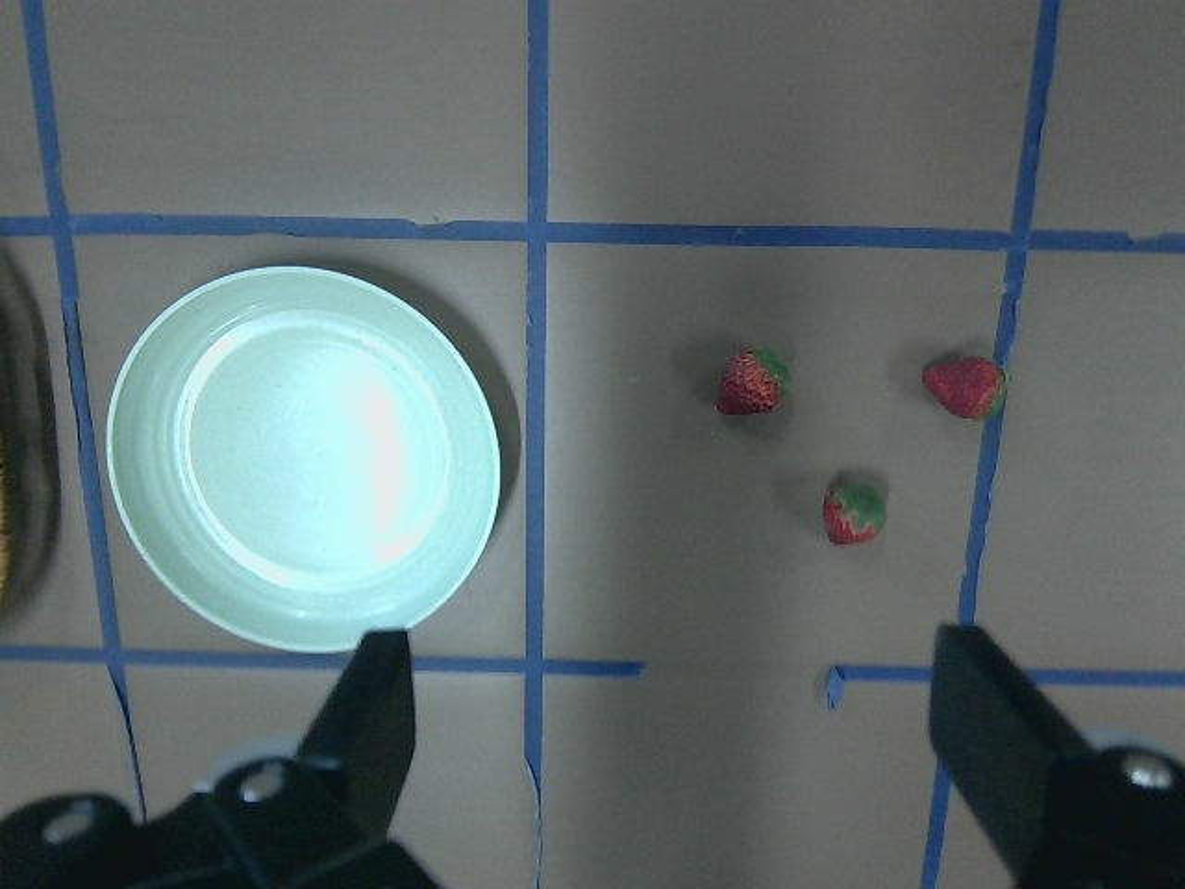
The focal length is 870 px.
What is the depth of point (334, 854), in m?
0.080
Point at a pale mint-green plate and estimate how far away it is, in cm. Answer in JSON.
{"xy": [302, 443], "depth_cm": 45.4}
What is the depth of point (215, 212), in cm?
42.8
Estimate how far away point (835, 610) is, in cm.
48.0
